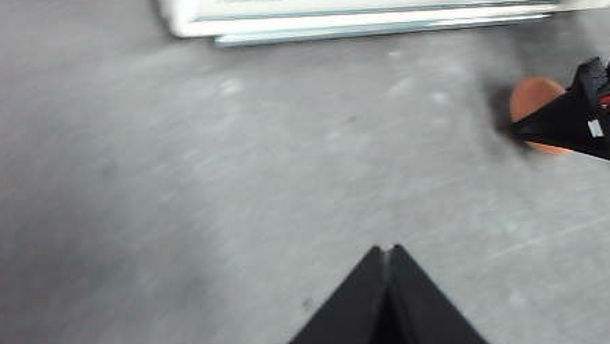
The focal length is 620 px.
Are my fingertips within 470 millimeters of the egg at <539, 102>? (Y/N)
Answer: Y
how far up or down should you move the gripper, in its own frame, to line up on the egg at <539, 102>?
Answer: down 78 millimeters
